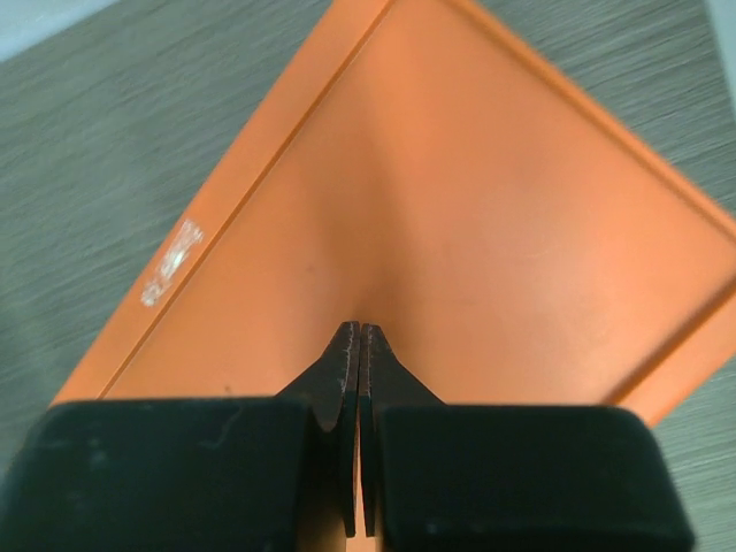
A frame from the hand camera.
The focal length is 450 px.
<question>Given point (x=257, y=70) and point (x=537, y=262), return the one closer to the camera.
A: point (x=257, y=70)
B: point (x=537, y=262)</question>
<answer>B</answer>
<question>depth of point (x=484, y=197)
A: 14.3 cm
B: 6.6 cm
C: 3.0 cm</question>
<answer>A</answer>
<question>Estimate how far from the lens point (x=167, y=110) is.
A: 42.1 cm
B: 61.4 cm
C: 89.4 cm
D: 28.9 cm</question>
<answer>D</answer>
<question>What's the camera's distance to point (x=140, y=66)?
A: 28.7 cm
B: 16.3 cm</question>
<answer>A</answer>
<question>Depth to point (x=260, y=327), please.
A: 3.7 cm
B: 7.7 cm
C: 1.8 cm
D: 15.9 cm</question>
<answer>D</answer>
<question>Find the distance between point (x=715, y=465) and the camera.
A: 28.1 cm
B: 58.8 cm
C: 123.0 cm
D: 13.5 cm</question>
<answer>A</answer>
